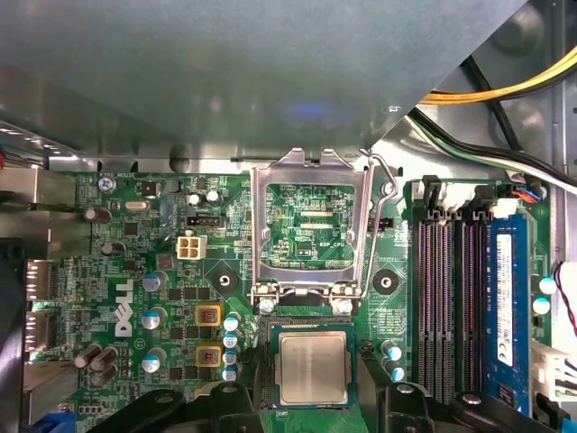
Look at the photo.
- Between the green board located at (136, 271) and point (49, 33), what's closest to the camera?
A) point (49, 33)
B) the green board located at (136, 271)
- A) point (49, 33)
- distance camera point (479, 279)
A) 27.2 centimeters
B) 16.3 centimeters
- B) 16.3 centimeters
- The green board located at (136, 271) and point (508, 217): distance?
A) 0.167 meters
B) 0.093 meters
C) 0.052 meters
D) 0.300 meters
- A) 0.167 meters
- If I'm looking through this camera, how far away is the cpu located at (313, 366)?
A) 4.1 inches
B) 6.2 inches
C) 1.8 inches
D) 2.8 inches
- B) 6.2 inches
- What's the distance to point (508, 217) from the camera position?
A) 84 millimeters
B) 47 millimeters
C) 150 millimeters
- C) 150 millimeters
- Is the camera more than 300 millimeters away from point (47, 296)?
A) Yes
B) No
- B) No
